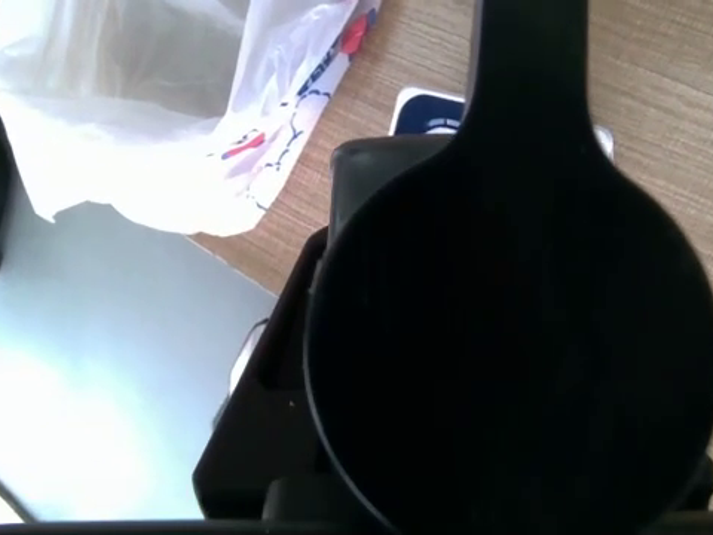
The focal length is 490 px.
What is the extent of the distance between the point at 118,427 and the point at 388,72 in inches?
58.54

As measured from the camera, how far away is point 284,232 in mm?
311

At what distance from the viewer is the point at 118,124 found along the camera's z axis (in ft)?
1.05

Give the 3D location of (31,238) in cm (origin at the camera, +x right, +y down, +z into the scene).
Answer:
(-98.8, -8.9, 151.3)

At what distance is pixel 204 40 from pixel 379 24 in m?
0.13

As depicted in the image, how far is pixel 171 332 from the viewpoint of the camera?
1301 mm

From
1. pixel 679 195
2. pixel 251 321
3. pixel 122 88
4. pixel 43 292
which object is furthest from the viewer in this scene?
pixel 43 292

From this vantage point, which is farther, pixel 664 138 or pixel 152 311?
pixel 152 311

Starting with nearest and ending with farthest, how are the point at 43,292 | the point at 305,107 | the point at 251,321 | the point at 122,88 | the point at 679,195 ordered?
1. the point at 679,195
2. the point at 305,107
3. the point at 122,88
4. the point at 251,321
5. the point at 43,292

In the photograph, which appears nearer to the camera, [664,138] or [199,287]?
[664,138]

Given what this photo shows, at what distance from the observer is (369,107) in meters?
0.28

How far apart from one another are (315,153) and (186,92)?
0.377 feet

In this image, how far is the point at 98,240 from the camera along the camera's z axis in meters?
1.38

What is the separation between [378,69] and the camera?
10.95 inches

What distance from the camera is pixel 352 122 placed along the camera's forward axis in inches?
11.36

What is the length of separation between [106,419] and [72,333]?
28.4cm

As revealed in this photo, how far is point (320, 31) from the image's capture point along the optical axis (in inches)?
10.70

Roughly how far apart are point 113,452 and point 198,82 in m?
1.45

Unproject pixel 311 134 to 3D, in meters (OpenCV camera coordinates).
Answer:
(-0.027, -0.082, 0.300)

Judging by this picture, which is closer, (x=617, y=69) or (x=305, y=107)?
(x=617, y=69)

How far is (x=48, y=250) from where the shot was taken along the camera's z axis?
1.48 meters

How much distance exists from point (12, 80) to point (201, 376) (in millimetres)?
1024

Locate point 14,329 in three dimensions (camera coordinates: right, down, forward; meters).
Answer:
(-1.105, 0.199, 1.606)
